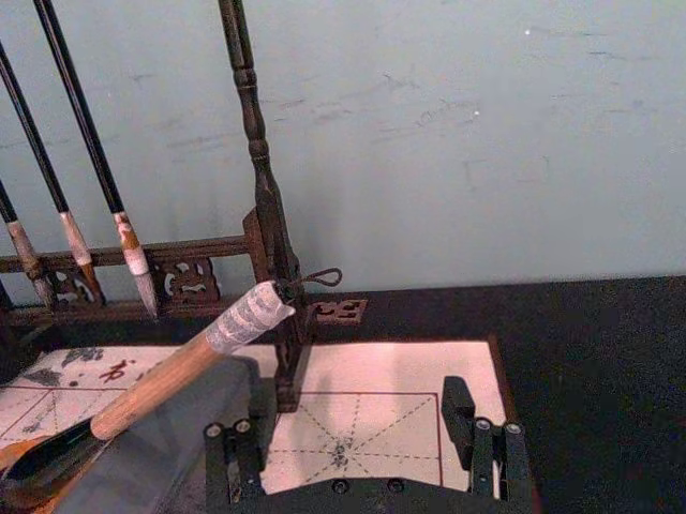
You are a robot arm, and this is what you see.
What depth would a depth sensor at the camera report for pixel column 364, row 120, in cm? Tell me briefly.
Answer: Pixel column 364, row 120 sits 35.1 cm from the camera.
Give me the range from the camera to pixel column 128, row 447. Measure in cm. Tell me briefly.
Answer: Pixel column 128, row 447 is at a depth of 18.5 cm.
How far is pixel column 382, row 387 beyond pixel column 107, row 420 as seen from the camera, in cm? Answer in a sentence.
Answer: The distance from the camera to pixel column 382, row 387 exceeds that to pixel column 107, row 420 by 10.6 cm.
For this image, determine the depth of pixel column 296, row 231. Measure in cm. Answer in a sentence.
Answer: Looking through the camera, pixel column 296, row 231 is about 40.5 cm away.
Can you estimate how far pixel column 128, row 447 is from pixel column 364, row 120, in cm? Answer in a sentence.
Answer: Measured in 3D, the distance from pixel column 364, row 120 to pixel column 128, row 447 is 28.2 cm.
